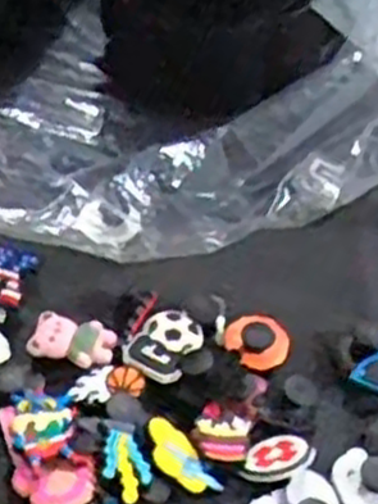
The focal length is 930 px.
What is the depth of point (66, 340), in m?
0.32
